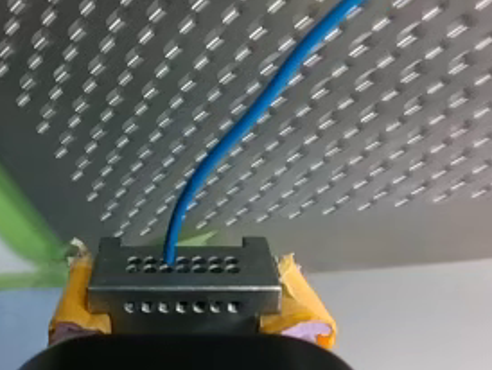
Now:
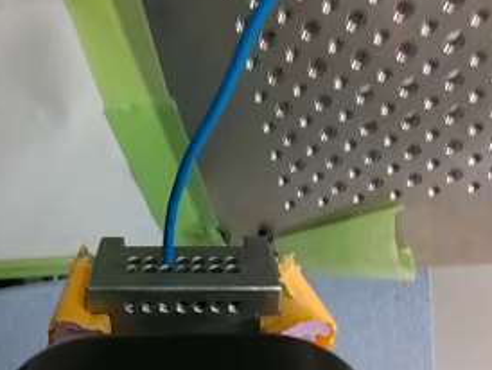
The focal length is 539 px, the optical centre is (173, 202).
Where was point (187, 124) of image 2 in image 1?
[9, 175]
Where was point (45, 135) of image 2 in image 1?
out of view
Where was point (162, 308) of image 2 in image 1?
moved
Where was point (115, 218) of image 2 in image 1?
out of view
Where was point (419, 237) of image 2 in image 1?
hidden
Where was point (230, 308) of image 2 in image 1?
moved
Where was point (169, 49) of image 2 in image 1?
out of view
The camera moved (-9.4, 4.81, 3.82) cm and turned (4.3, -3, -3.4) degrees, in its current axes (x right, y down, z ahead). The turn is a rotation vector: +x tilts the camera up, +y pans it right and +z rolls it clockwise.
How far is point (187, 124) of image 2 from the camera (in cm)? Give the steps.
Match in image 1: (9, 175)
Lens distortion: small
Without the rotation = (9, 175) rotated by (-4.3, 3, 3.4) degrees = (40, 207)
Disparity in x = 40 - 187 = -147 px
Pixels from centre = 40 - 173 = -133 px
Depth = (focal length · move right - pixels from centre · move ahead) / disparity = (539 · (-9.4) - (-133) · 3.82) / (-147) = (-5066.6 - (-508.06)) / (-147) = -4558.54 / (-147) = 31.0 cm
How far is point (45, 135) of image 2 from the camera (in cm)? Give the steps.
Match in image 1: out of view, so can't triangulate
Depth by eye ≈ 34.3 cm
